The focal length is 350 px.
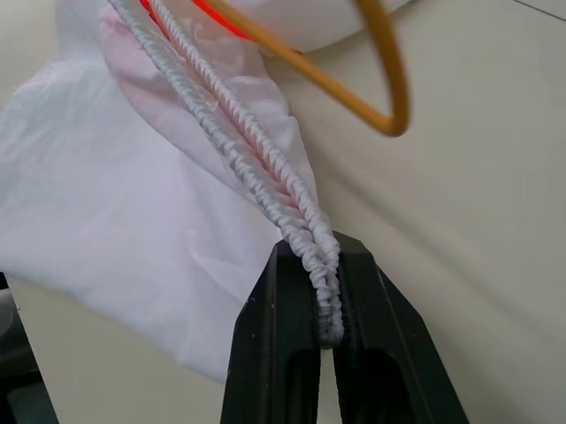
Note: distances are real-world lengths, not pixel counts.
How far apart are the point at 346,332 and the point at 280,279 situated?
0.050 feet

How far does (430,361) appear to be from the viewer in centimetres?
5.8

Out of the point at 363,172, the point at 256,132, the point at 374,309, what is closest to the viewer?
the point at 374,309

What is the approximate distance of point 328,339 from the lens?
0.213 feet

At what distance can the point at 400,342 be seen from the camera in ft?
0.19

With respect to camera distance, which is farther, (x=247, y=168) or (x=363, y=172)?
(x=363, y=172)

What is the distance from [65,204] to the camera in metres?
0.22

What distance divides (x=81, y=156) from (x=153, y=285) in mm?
115

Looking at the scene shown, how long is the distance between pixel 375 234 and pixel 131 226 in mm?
139

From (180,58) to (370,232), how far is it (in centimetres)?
12.6

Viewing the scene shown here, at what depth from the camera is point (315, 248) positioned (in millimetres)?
70

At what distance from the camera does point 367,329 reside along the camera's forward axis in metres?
0.06

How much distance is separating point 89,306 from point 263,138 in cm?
16.8

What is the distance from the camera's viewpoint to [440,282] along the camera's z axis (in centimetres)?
16.9

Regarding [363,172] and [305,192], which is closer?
[305,192]

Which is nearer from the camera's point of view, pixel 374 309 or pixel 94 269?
pixel 374 309

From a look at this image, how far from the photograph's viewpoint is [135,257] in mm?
195

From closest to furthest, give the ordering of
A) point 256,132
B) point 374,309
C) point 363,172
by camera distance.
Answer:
1. point 374,309
2. point 256,132
3. point 363,172

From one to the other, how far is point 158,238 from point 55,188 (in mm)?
92

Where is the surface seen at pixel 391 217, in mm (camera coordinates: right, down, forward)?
(60, 4, 186)

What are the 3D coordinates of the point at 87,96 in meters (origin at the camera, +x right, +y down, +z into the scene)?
(-0.141, -0.084, 0.253)

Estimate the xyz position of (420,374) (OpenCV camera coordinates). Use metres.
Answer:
(0.023, 0.027, 0.056)

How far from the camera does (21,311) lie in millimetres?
211
